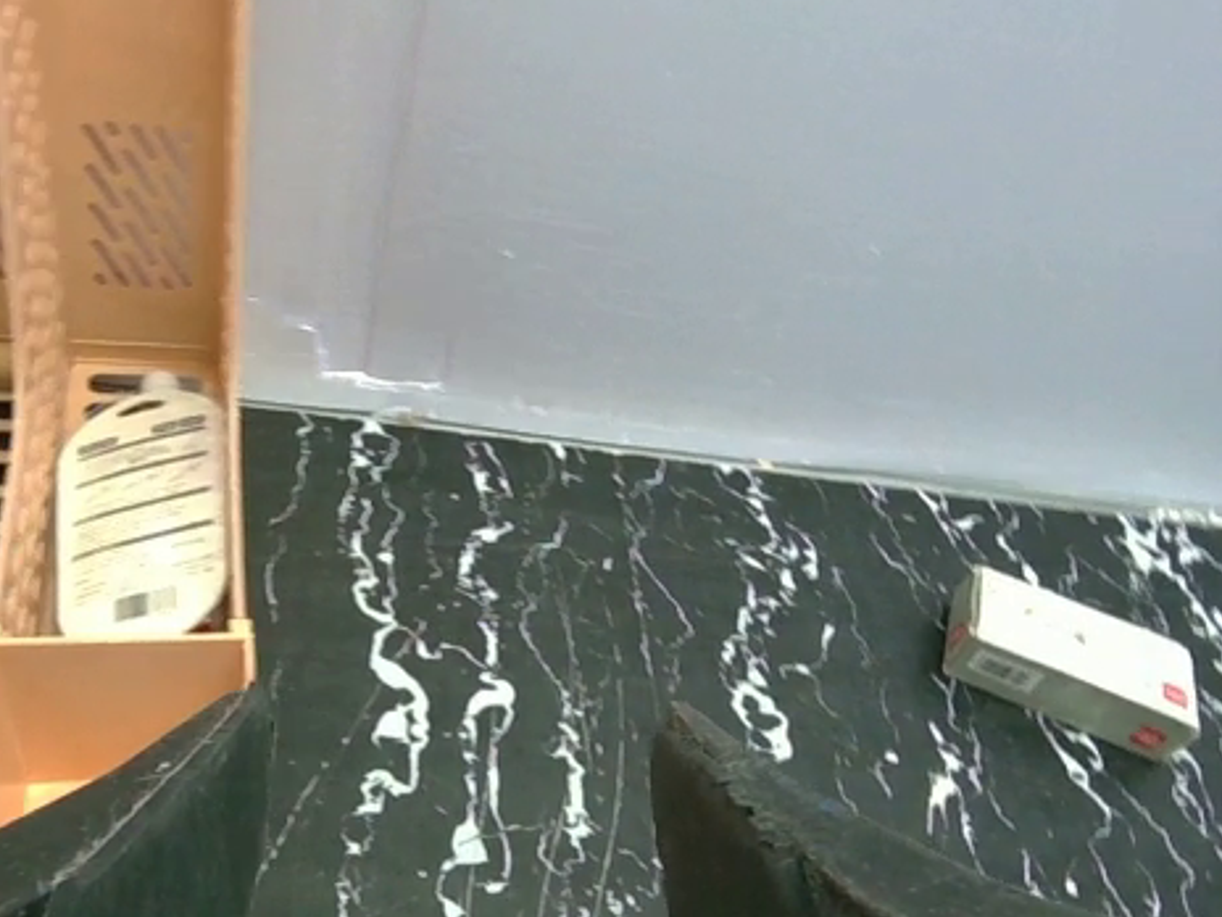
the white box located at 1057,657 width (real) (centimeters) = 5.9
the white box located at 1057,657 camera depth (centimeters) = 49.6
